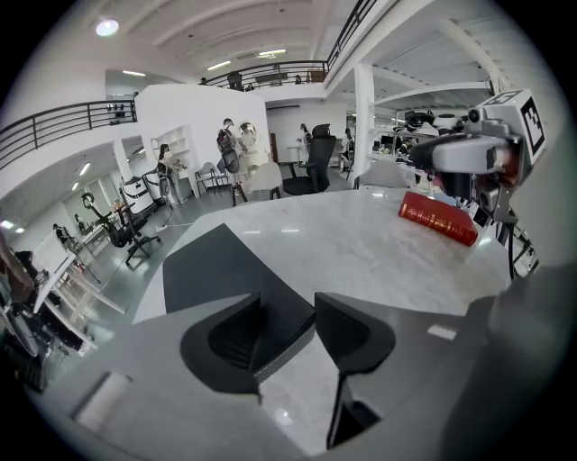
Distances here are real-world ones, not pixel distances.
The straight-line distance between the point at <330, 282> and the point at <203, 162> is 4.13 m.
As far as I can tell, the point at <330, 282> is 0.24 m from the camera.
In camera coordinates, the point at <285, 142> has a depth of 4.82 m.
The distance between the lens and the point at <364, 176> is 1.23 m.
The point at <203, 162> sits 3.10 m from the camera.
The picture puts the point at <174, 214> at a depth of 2.46 m.
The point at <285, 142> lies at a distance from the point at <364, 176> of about 4.64 m.
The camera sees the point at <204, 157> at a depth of 3.02 m.
